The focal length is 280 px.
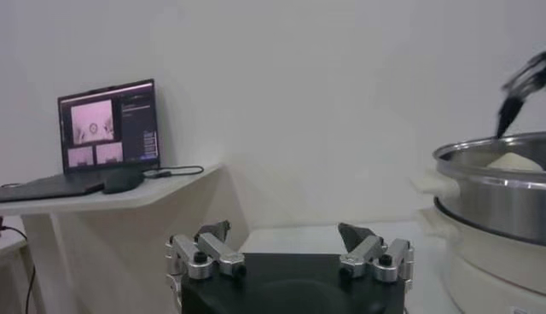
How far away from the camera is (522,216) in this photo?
28.8 cm

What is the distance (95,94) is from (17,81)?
1.129 ft

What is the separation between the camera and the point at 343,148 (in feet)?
2.362

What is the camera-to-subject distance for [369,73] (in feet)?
2.231

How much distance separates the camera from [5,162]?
1.014 meters

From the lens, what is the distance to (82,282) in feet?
3.334

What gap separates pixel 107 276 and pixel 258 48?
0.926m

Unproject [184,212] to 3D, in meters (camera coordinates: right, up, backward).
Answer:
(-0.277, -0.169, -0.866)

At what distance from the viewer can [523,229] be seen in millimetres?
289

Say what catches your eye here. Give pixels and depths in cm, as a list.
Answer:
- steamer [495, 184]: 30.3 cm
- laptop [107, 128]: 84.2 cm

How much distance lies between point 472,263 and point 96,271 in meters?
1.124

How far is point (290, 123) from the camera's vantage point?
743 mm

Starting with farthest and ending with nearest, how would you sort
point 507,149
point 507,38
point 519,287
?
1. point 507,38
2. point 507,149
3. point 519,287

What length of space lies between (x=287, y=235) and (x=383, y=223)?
0.803ft

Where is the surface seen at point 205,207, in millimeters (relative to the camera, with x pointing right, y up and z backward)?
(-209, -149, -846)

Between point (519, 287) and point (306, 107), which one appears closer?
point (519, 287)

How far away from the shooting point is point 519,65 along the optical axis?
1.994 feet

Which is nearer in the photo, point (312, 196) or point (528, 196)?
point (528, 196)
